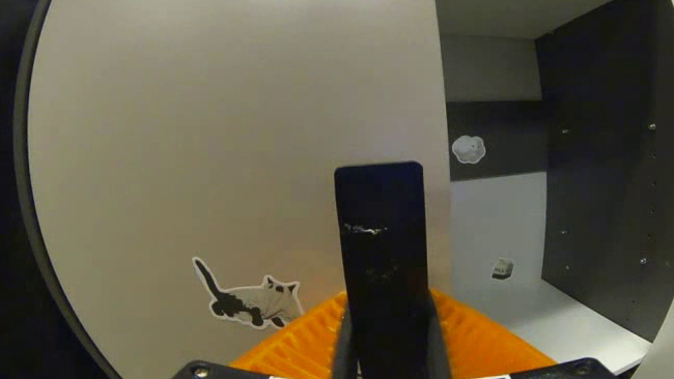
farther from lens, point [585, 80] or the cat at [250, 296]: point [585, 80]
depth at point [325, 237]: 14.8 cm
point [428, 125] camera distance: 13.5 cm
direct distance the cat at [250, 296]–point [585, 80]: 42.7 cm
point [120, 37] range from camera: 13.6 cm
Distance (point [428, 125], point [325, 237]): 7.2 cm
